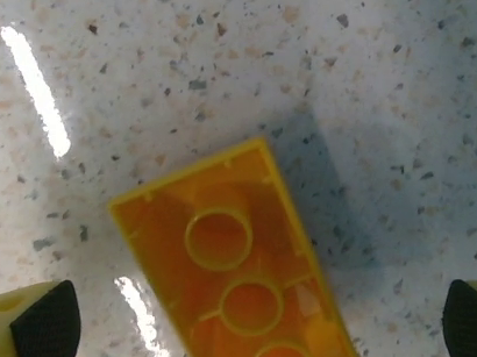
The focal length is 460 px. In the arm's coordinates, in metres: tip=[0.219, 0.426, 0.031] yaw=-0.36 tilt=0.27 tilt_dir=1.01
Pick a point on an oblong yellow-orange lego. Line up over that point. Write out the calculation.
Oblong yellow-orange lego: pixel (242, 287)
Going straight down, the gripper lands at: (260, 304)
Gap right in the image: about -0.004 m
Gap up in the image: about 0.004 m
Image right, in the arm's axes = (cos(yaw), sin(yaw)) = (cos(-0.36), sin(-0.36)) = (0.936, -0.352)
Image up, in the arm's axes = (-sin(yaw), cos(yaw)) = (0.352, 0.936)
Move = gap right * image right + gap up * image up = -0.004 * (0.936, -0.352) + 0.004 * (0.352, 0.936) = (-0.002, 0.005) m
Target = tip + move = (0.219, 0.426) + (-0.002, 0.005) = (0.217, 0.431) m
Distance to move = sqrt((-0.002)^2 + 0.005^2) = 0.005 m
Already lined up (within 0.02 m)? 0.005 < 0.02, so yes
